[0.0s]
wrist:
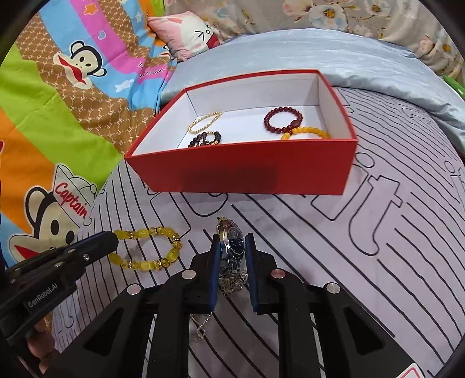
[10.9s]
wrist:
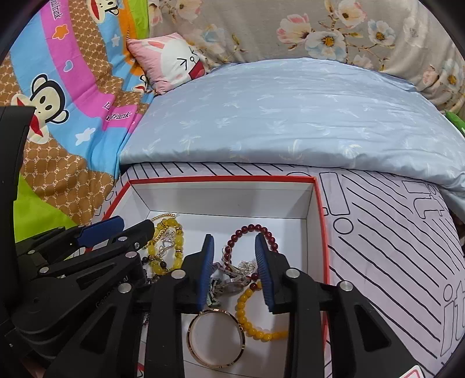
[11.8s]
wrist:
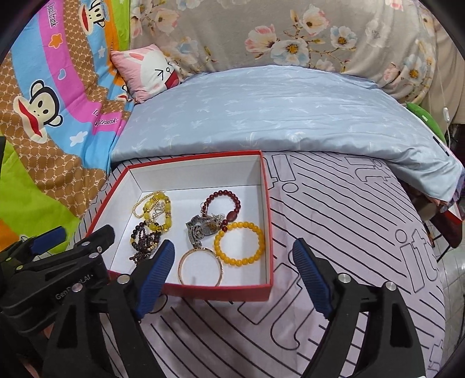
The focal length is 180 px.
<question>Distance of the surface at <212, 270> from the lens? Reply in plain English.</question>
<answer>198 mm from the camera.</answer>
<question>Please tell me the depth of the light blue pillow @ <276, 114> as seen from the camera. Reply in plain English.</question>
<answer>Depth: 403 mm.</answer>
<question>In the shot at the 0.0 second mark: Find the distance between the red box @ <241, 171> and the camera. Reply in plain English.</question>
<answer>It's roughly 153 mm from the lens.</answer>
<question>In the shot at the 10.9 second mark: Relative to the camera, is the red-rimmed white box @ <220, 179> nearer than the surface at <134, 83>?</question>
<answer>Yes.</answer>
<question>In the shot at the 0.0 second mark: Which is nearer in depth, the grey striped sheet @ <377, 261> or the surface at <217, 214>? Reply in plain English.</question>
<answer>The grey striped sheet @ <377, 261> is the nearer one.</answer>
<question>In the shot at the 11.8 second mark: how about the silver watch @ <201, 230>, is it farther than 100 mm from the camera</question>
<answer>Yes.</answer>
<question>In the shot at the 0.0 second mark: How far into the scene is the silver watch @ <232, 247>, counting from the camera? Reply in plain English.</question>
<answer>Around 118 mm.</answer>
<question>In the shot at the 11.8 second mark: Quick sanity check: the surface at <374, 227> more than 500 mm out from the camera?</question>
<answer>No.</answer>
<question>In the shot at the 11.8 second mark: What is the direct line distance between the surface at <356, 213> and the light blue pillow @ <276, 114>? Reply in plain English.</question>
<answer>They're about 301 mm apart.</answer>
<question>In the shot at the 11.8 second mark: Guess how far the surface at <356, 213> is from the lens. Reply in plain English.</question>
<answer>222 mm, roughly.</answer>
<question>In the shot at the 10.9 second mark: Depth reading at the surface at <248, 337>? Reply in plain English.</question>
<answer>Roughly 123 mm.</answer>
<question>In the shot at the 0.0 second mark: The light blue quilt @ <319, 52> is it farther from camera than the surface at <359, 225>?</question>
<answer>Yes.</answer>
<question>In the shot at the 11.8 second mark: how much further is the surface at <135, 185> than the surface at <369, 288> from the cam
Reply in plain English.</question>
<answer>The gap is 231 mm.</answer>
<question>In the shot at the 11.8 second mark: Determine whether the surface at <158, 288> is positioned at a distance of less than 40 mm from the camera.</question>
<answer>No.</answer>
